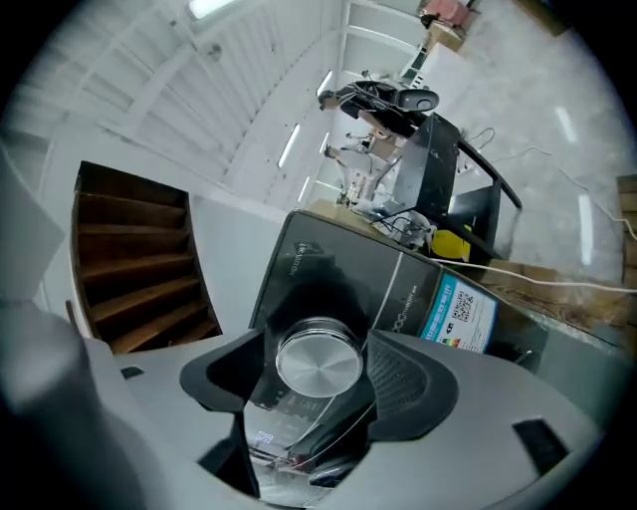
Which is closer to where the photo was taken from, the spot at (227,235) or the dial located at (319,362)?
dial located at (319,362)
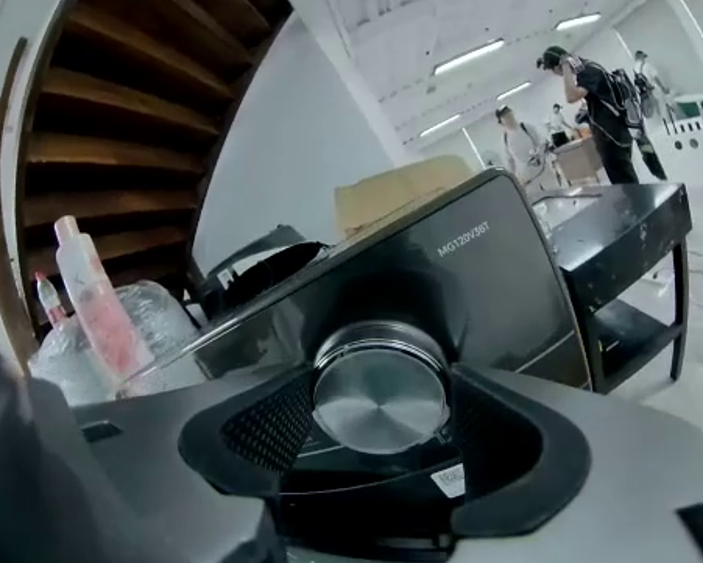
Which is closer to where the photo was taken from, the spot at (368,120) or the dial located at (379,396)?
dial located at (379,396)
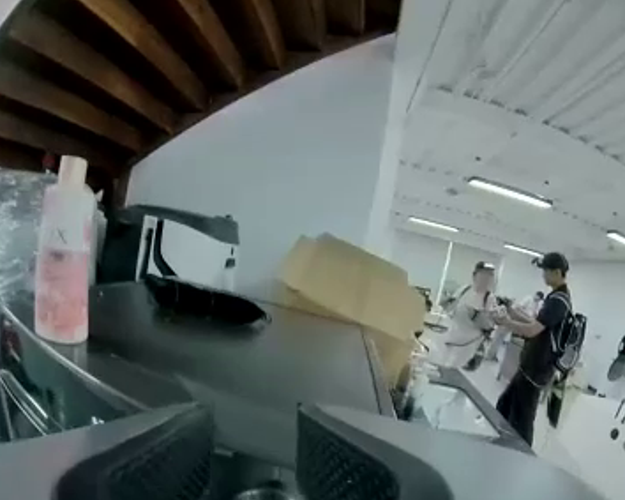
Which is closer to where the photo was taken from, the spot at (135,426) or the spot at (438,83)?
spot at (135,426)
